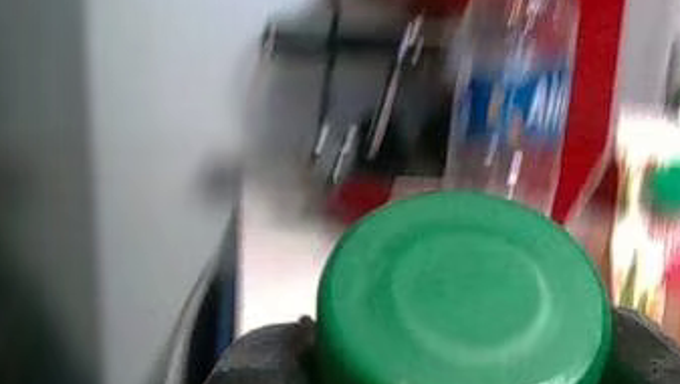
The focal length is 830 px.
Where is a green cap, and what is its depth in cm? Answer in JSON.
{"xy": [463, 310], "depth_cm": 7.9}
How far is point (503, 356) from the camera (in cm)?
7.6
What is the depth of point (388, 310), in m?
0.078
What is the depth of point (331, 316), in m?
0.079
